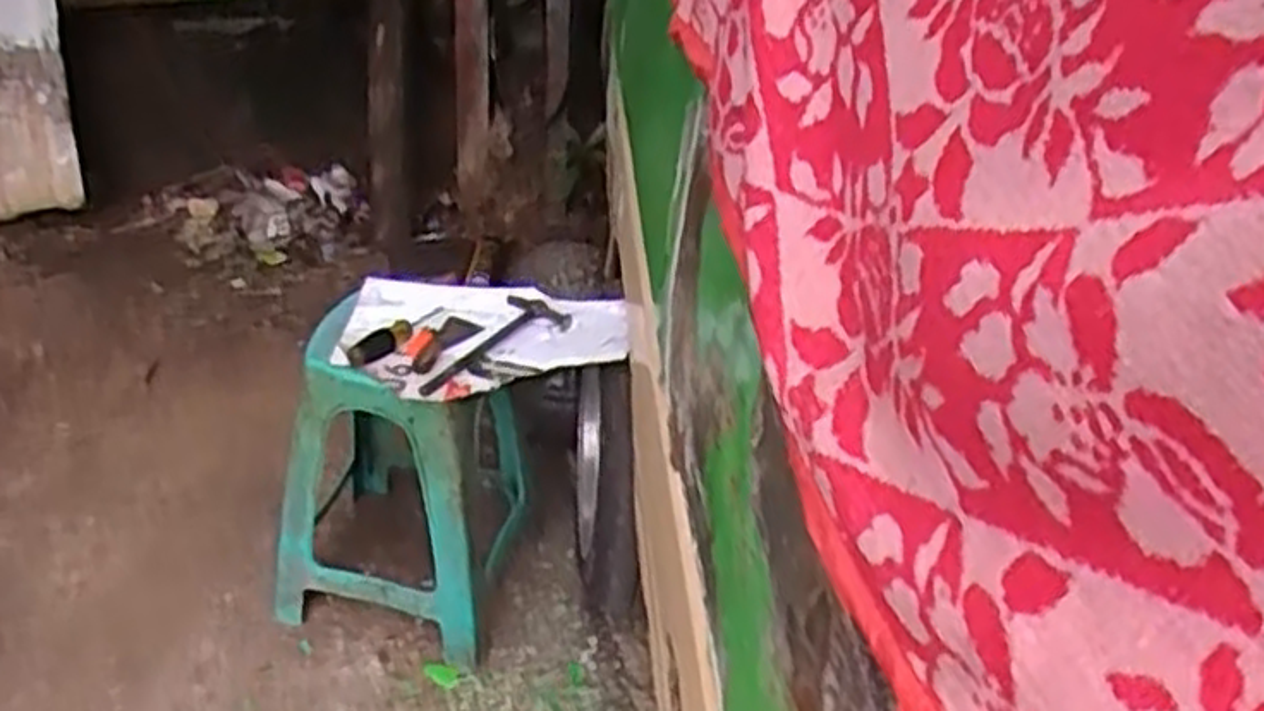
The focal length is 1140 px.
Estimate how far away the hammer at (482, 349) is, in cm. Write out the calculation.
Edges: (418, 390), (570, 315)
True span across the line of sight: about 23.4 cm
Span in the image = sqrt((570 - 418)^2 + (390 - 315)^2) = 169 px
Distance = focal length * true span / span in the image = 1140 * 23.4 / 169 = 157.8 cm
